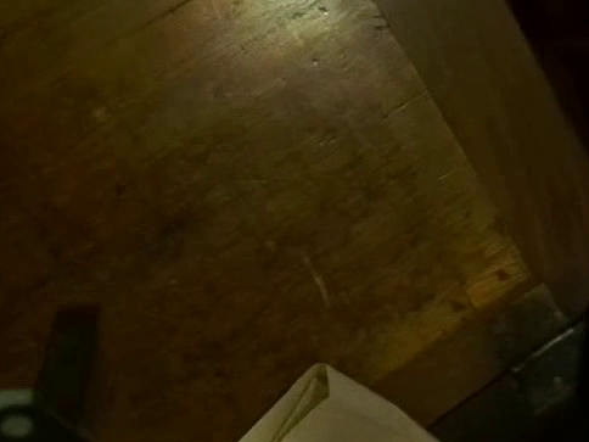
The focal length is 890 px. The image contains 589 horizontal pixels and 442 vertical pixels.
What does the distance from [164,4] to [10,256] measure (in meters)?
0.146

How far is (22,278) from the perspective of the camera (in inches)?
16.84

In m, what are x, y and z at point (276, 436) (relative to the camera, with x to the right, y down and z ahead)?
(-0.010, 0.113, 0.469)

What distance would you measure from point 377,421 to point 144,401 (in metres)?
0.124

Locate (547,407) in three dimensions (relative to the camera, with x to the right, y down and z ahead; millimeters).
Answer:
(139, 104, 522)

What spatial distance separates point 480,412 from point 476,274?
0.077 meters

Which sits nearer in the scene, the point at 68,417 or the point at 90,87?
the point at 68,417

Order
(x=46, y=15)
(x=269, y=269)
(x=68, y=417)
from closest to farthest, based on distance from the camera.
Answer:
(x=68, y=417) → (x=46, y=15) → (x=269, y=269)

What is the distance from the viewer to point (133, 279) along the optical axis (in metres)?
0.444

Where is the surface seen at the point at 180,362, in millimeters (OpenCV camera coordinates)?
(-59, 73, 455)

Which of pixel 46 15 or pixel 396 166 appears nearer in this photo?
pixel 46 15

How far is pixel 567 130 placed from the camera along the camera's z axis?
0.510 metres

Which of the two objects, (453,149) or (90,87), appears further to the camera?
(453,149)

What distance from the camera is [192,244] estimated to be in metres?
0.451

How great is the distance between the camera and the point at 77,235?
17.08 inches

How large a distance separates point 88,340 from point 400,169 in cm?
35.2

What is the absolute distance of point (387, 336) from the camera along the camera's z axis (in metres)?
0.487

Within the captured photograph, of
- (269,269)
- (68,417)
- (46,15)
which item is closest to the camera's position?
(68,417)

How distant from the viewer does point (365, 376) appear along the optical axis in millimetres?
485

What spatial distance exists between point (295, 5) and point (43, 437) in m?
0.374

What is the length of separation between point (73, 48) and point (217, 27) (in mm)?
72

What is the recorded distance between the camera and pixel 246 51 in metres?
0.452

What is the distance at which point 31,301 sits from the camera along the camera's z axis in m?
0.430
